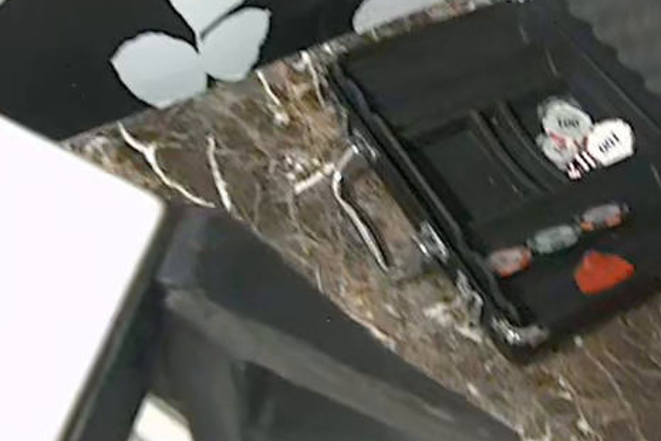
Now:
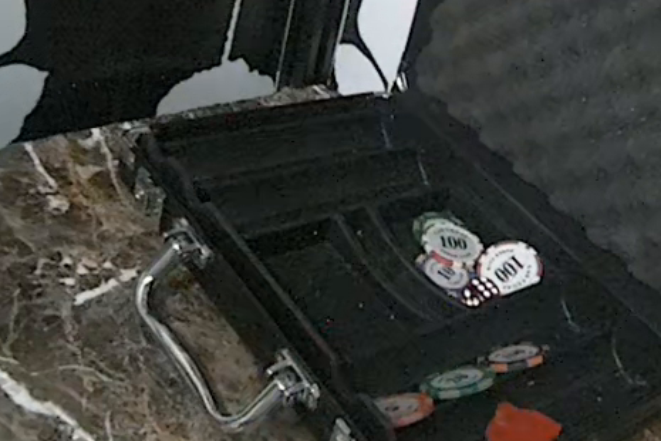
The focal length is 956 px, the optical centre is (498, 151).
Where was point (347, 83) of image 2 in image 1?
out of view
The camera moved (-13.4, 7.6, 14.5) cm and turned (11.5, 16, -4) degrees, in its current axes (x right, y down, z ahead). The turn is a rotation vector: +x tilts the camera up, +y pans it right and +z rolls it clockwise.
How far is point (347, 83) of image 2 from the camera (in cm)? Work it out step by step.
In image 1: out of view, so can't triangulate
Estimated depth ≈ 80.3 cm
